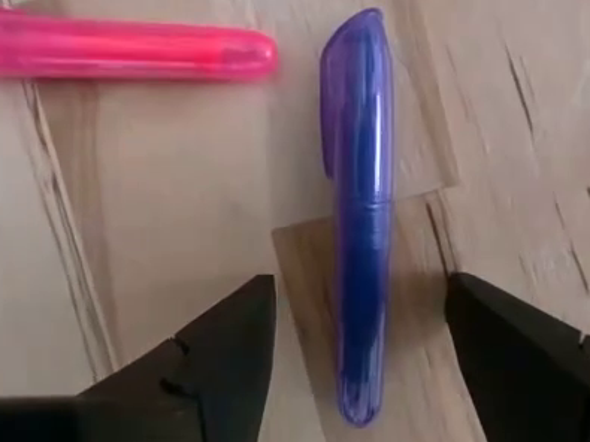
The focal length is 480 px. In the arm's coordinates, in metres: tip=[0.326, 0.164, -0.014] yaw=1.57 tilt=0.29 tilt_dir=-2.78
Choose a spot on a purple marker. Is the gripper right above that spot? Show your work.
Purple marker: at (357, 209)
Where the gripper would land: (369, 291)
Error right in the picture ≈ -0.002 m
Error up in the picture ≈ 0.020 m
Picture right, in the arm's axes = (cos(yaw), sin(yaw)) = (cos(1.57), sin(1.57)) = (0.001, 1.000)
Picture up, in the arm's axes = (-sin(yaw), cos(yaw)) = (-1.000, 0.001)
Move = error right × picture right + error up × picture up = -0.002 × (0.001, 1.000) + 0.020 × (-1.000, 0.001) = (-0.020, -0.002) m
New position = tip + move = (0.326, 0.164) + (-0.020, -0.002) = (0.306, 0.162) m
Length of the move = √((-0.020)² + (-0.002)²) = 0.02010 m
Lined up (within 0.02 m)? 0.02010 ≥ 0.02, so no
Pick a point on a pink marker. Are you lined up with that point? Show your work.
Pink marker: at (60, 42)
Where the gripper would land: (369, 291)
Error right in the picture ≈ -0.061 m
Error up in the picture ≈ 0.052 m
Picture right, in the arm's axes = (cos(yaw), sin(yaw)) = (cos(1.57), sin(1.57)) = (0.001, 1.000)
Picture up, in the arm's axes = (-sin(yaw), cos(yaw)) = (-1.000, 0.001)
Move = error right × picture right + error up × picture up = -0.061 × (0.001, 1.000) + 0.052 × (-1.000, 0.001) = (-0.052, -0.061) m
New position = tip + move = (0.326, 0.164) + (-0.052, -0.061) = (0.274, 0.103) m
Length of the move = √((-0.052)² + (-0.061)²) = 0.080 m
Lined up (within 0.02 m)? 0.080 ≥ 0.02, so no
